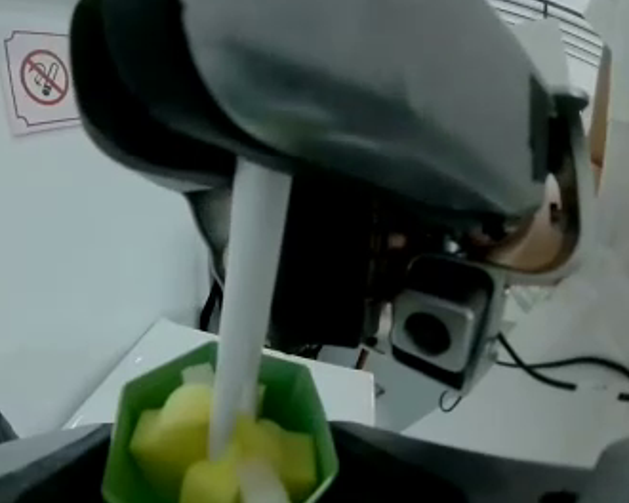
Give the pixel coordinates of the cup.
x=210, y=496
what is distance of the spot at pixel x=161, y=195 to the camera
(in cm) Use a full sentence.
Seen from the camera, the spot at pixel x=161, y=195 lies at a depth of 44.7 centimeters.
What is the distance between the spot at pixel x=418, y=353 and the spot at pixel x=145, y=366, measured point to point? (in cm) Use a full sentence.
The spot at pixel x=145, y=366 lies at a distance from the spot at pixel x=418, y=353 of about 41.3 centimeters.
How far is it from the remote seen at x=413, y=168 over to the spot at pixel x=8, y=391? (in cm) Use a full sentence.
The camera can't see the remote from here.
